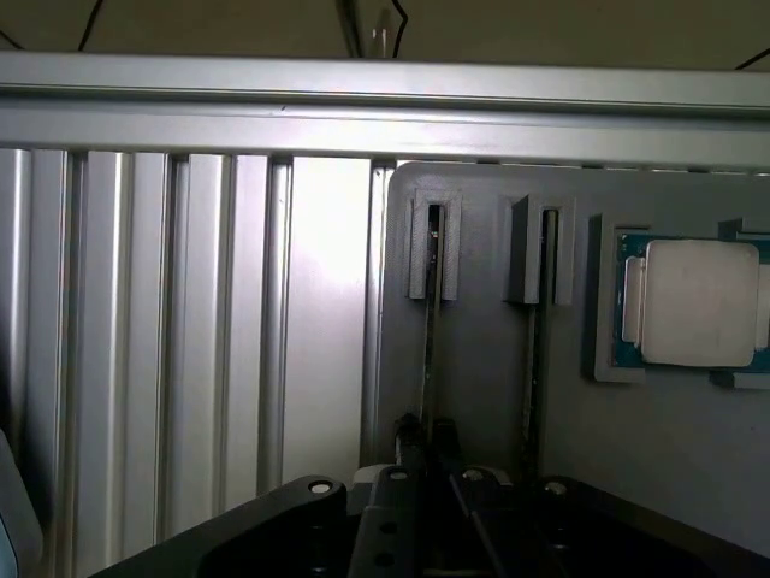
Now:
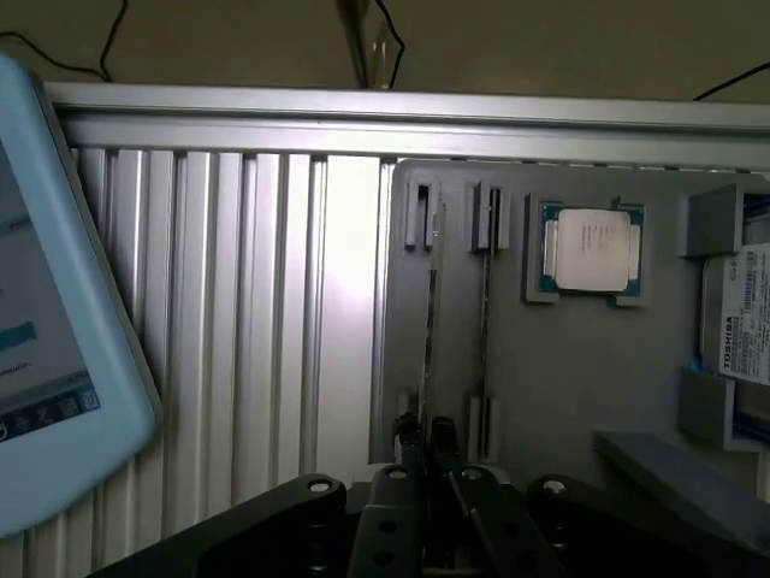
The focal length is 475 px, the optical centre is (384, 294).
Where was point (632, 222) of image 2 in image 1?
[761, 260]
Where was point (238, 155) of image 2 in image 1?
[163, 156]
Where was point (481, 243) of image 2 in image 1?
[529, 296]
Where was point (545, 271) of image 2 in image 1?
[624, 335]
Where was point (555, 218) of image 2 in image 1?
[640, 254]
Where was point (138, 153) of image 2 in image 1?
[17, 152]
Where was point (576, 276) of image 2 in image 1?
[673, 344]
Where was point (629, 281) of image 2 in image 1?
[756, 351]
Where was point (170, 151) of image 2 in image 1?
[63, 150]
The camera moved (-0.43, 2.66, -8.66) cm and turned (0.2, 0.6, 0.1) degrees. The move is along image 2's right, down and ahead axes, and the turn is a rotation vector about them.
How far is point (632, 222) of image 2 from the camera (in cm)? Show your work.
Match in image 1: (761, 260)
Lens distortion: small
Without the rotation = (761, 260) rotated by (-0.2, -0.6, -0.1) degrees = (753, 261)
Parallax in x = 753 - 632 = 121 px
Pixels from centre = 753 - 384 = 369 px
Depth = (focal length · move right - pixels from centre · move ahead) / parallax = (475 · (-0.43) - 369 · (-8.66)) / 121 = (-204.25 - (-3195.54)) / 121 = 2991.29 / 121 = 24.7 cm
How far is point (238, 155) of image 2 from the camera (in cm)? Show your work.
Match in image 1: (163, 156)
Lens distortion: small
Without the rotation = (163, 156) rotated by (-0.2, -0.6, -0.1) degrees = (157, 158)
Parallax in x = 157 - 238 = -81 px
Pixels from centre = 157 - 384 = -227 px
Depth = (focal length · move right - pixels from centre · move ahead) / parallax = (475 · (-0.43) - (-227) · (-8.66)) / (-81) = (-204.25 - 1965.82) / (-81) = -2170.07 / (-81) = 26.8 cm
